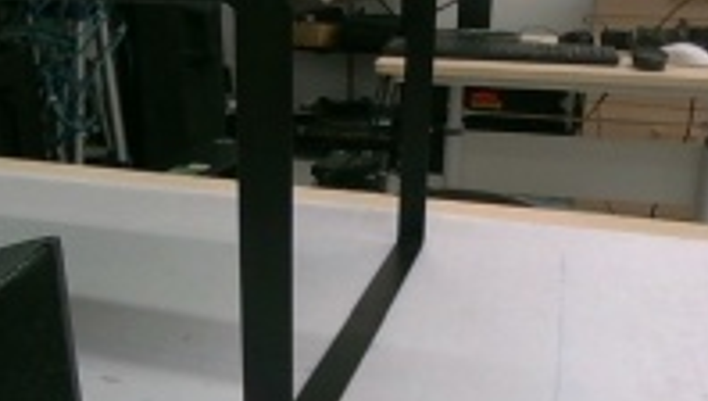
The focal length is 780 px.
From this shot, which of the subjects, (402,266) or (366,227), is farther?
(366,227)

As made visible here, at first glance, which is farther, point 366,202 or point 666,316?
point 366,202

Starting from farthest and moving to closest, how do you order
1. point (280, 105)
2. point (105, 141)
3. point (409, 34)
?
1. point (105, 141)
2. point (409, 34)
3. point (280, 105)

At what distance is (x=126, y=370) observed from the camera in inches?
11.48

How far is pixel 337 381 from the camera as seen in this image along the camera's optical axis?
282 mm

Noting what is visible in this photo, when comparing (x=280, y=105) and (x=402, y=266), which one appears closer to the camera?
(x=280, y=105)

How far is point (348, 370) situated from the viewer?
29.0 centimetres

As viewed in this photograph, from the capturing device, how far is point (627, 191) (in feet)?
5.734

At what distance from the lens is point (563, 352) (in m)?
0.305

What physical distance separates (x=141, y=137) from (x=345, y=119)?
92.0 centimetres

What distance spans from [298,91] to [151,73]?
109.4cm

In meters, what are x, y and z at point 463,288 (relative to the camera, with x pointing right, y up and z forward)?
(0.051, -0.041, 0.364)

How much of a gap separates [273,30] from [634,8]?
235.6 centimetres

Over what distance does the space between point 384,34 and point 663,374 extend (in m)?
2.788

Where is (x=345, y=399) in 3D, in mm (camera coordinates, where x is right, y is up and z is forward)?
(-3, -70, 273)

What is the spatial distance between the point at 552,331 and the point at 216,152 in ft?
5.536

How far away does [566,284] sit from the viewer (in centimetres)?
36.7

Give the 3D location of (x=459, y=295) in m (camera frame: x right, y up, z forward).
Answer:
(0.048, -0.044, 0.355)

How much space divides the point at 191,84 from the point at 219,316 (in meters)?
2.253

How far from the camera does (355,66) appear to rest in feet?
11.040

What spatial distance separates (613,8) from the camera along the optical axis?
234.8cm

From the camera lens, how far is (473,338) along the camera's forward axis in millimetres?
318

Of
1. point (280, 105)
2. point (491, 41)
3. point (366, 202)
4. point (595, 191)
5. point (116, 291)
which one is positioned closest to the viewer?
point (280, 105)
